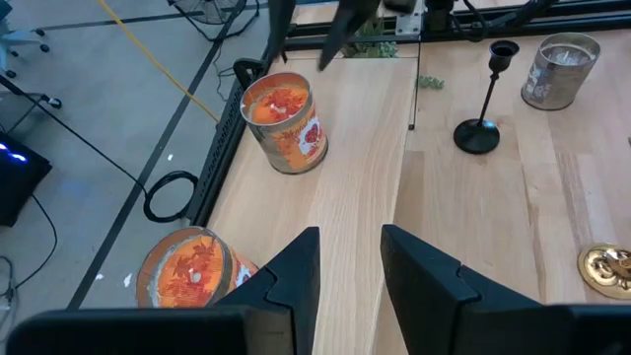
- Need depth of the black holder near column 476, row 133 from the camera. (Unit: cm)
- 51.4 cm.
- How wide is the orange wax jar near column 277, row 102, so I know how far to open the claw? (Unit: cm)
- 6.6 cm.
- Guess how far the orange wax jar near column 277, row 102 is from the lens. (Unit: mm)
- 330 mm.
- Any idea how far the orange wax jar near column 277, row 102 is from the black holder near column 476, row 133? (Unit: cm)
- 35.1 cm.
